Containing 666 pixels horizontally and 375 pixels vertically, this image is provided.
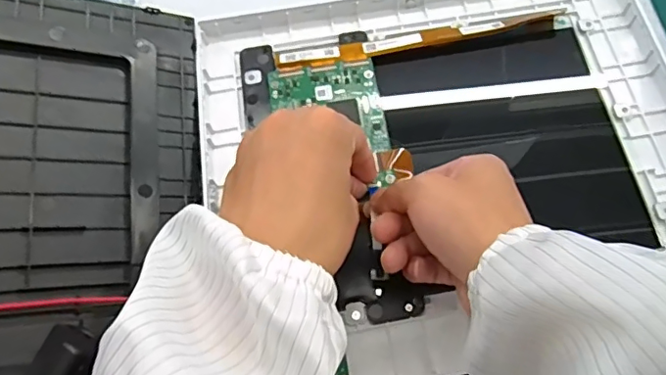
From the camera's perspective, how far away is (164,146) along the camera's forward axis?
13.44 inches

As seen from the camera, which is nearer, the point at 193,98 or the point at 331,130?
the point at 331,130

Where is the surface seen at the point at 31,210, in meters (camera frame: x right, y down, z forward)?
(-0.155, 0.011, 0.302)

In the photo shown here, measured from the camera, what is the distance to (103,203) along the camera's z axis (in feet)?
1.06

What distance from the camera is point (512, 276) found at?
207 millimetres

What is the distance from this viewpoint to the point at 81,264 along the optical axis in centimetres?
30.9

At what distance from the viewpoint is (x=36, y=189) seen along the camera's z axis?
308mm

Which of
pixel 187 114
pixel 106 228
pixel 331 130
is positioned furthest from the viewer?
pixel 187 114

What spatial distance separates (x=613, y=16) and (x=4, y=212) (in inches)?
15.63

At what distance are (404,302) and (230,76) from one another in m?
0.19

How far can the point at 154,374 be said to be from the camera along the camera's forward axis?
7.69 inches

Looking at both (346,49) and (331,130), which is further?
(346,49)

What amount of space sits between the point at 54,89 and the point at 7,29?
0.04 meters

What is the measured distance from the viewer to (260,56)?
38.4cm

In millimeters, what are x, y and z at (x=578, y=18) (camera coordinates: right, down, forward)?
(174, -120, 375)

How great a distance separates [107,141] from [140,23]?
0.267ft

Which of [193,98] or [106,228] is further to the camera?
[193,98]

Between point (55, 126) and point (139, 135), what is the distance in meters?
0.04

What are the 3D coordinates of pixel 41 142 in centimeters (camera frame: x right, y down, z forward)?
(-15.8, -2.5, 31.5)

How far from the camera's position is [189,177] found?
1.152 feet

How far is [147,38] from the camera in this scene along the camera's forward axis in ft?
1.17

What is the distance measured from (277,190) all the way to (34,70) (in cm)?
17.7

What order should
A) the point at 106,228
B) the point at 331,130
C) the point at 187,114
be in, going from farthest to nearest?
the point at 187,114, the point at 106,228, the point at 331,130
